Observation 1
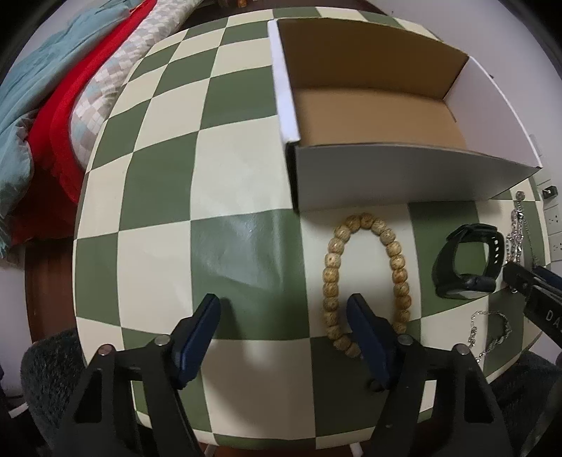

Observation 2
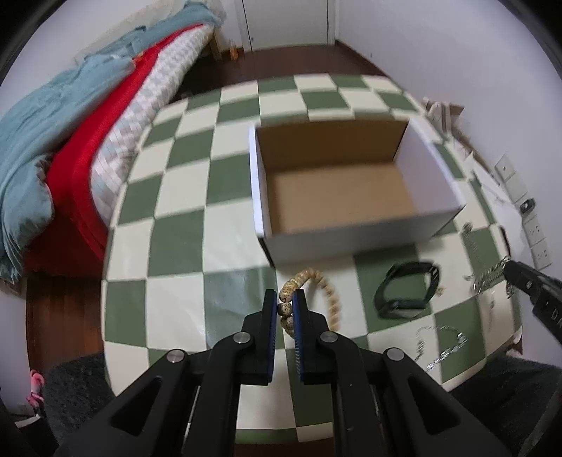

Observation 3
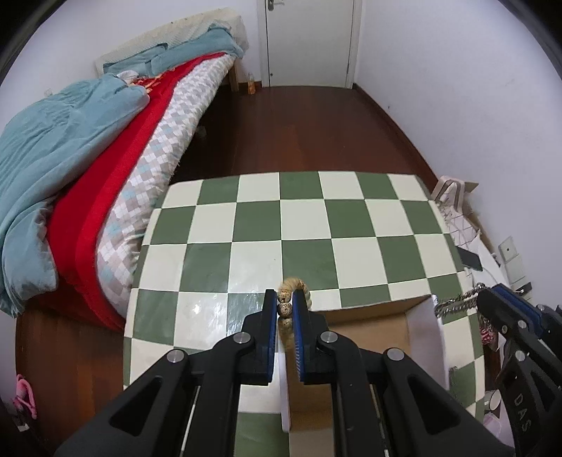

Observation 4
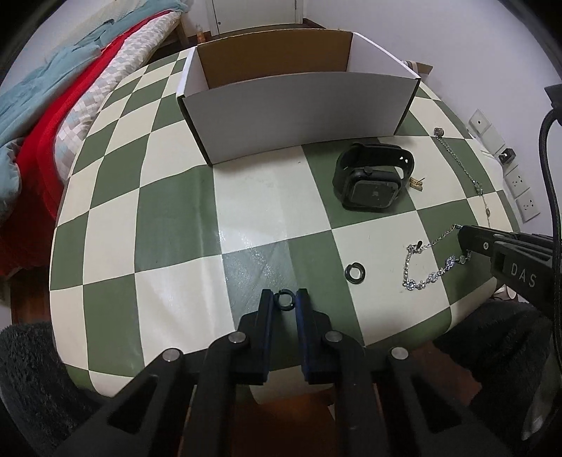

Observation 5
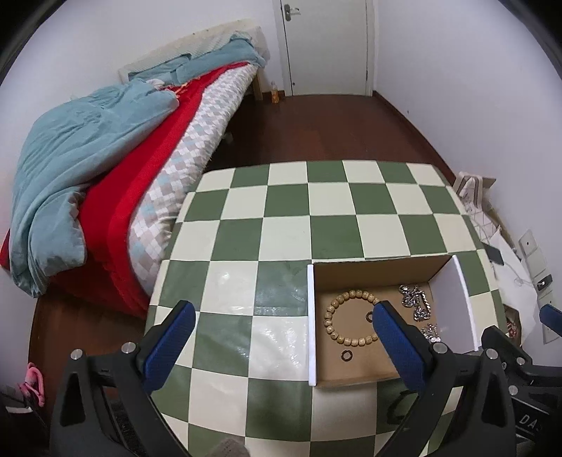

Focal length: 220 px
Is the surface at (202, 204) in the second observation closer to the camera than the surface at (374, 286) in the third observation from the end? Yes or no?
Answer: Yes.
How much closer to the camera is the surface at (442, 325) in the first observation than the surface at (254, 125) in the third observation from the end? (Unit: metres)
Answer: 1.232 metres.
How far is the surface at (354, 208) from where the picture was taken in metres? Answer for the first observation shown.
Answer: Approximately 0.134 metres.
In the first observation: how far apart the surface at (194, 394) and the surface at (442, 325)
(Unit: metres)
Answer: Approximately 0.184 metres.
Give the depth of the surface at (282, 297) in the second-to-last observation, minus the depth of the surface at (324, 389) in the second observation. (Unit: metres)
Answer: -0.026 metres.
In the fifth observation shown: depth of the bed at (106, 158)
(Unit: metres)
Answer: Approximately 0.423 metres.
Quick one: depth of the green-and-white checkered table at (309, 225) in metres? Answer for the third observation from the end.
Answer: Approximately 0.340 metres.
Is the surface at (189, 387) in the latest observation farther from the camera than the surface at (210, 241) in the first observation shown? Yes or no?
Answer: Yes.
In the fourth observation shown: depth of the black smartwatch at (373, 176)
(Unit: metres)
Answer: Approximately 0.122 metres.
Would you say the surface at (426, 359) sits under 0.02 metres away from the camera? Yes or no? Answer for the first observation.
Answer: No.
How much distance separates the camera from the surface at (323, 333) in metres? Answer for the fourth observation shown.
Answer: Approximately 0.079 metres.
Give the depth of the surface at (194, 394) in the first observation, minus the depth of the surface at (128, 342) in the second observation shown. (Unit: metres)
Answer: -0.065 metres.
